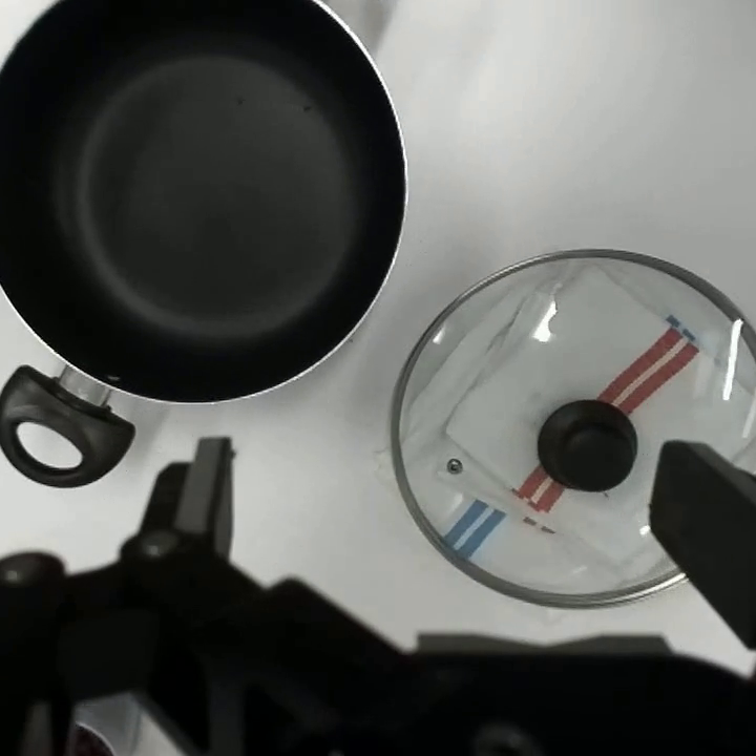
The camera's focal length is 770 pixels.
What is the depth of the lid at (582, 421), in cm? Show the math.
True size ≈ 26.7 cm
Opposite edges: (454, 564), (707, 284)
Size in the image = √((707 - 454)² + (564 - 284)²) = 377 px
Distance from the camera = focal length · true size / size in the image = 770 · 26.7 / 377 = 54.5 cm
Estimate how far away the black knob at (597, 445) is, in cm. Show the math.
True size ≈ 6.0 cm
Opposite edges: (538, 445), (636, 445)
Size in the image = 636 - 538 = 98 px
Distance from the camera = focal length · true size / size in the image = 770 · 6.0 / 98 = 47.1 cm
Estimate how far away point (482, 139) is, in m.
0.521
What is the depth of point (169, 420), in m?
0.578
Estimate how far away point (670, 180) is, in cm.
51.7
